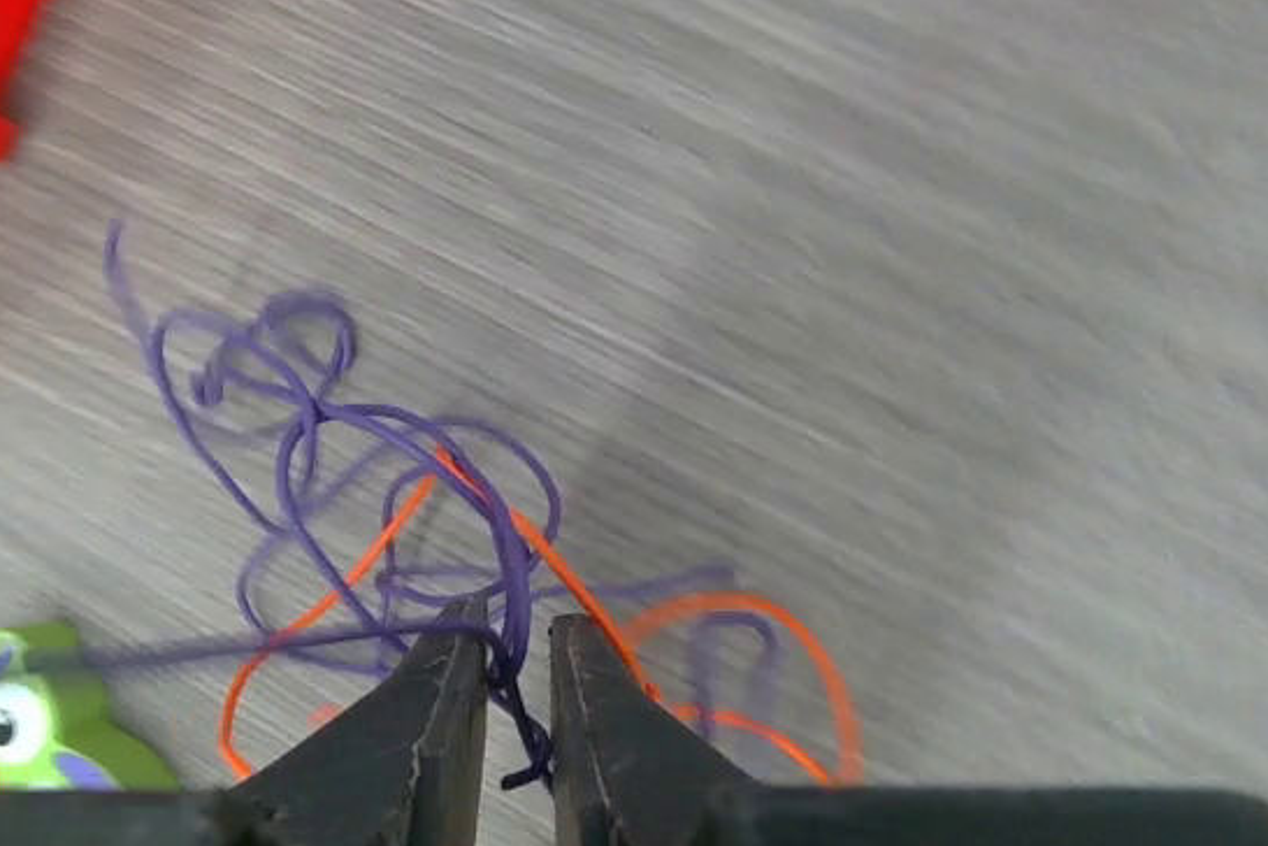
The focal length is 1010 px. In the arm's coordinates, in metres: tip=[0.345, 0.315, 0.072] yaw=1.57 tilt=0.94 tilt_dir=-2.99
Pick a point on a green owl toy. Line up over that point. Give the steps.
Green owl toy: at (12, 726)
Spot straight below the gripper: (576, 614)
Gap right in the picture ≈ -0.116 m
Gap up in the picture ≈ -0.024 m
Picture right, in the arm's axes = (cos(yaw), sin(yaw)) = (cos(1.57), sin(1.57)) = (0.001, 1.000)
Picture up, in the arm's axes = (-sin(yaw), cos(yaw)) = (-1.000, 0.001)
Move = gap right × picture right + gap up × picture up = -0.116 × (0.001, 1.000) + (-0.024) × (-1.000, 0.001) = (0.024, -0.116) m
New position = tip + move = (0.345, 0.315) + (0.024, -0.116) = (0.369, 0.199) m
Length of the move = √(0.024² + (-0.116)²) = 0.118 m
Lined up before the move (within 0.02 m)? 0.118 ≥ 0.02, so no
